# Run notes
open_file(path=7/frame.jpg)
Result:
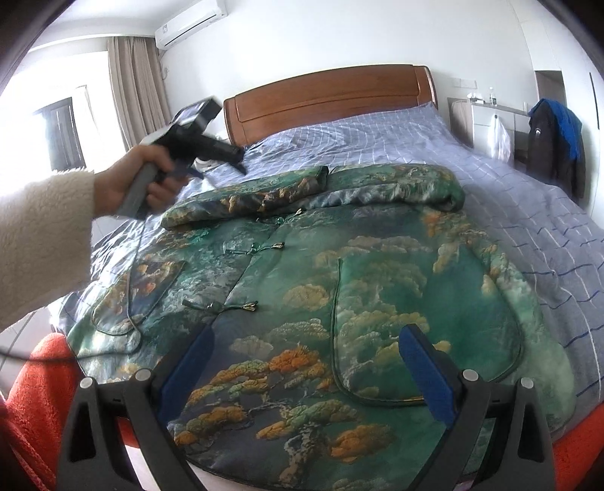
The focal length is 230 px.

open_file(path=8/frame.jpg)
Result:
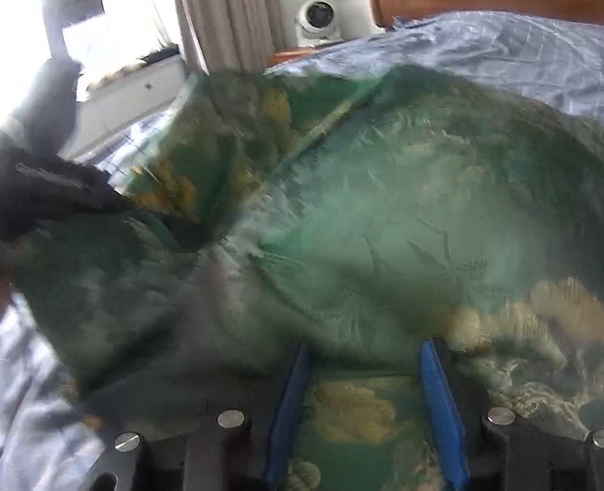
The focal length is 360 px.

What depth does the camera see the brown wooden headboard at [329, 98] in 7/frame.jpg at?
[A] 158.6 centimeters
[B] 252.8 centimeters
A
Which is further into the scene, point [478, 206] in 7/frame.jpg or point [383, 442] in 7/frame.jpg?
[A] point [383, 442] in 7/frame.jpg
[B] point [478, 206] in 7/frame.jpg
B
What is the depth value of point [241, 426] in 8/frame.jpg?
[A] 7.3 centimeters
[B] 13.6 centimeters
A
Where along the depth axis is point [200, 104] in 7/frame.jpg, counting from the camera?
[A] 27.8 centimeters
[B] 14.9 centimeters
A
